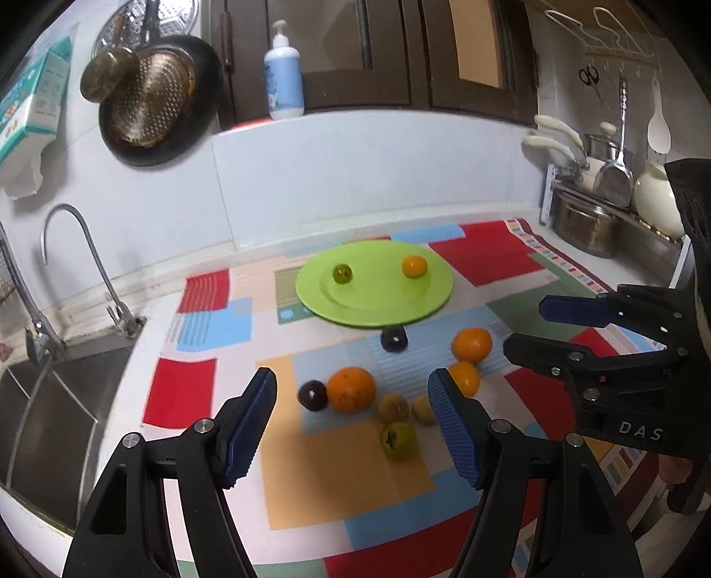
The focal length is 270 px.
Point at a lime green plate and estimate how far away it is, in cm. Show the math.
Position in the image: (378, 306)
Edges: (296, 291), (454, 278)
Apparent size = sqrt((454 - 296)^2 + (291 - 278)^2) = 159 px
True size ≈ 21.6 cm
Distance from the camera = focal length * true size / apparent size = 270 * 21.6 / 159 = 36.7 cm
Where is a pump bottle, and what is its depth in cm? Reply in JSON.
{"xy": [284, 75], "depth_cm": 30.7}
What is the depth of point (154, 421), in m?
0.21
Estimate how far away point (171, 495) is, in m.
0.15
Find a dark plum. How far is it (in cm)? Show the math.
Position in the image: (393, 340)
Edges: (390, 326), (397, 353)
Apparent size = sqrt((397 - 390)^2 + (353 - 326)^2) = 28 px
True size ≈ 2.8 cm
Distance from the camera = focal length * true size / apparent size = 270 * 2.8 / 28 = 27.0 cm
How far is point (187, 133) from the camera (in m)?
0.29
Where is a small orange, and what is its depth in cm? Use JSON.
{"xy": [414, 266], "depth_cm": 37.7}
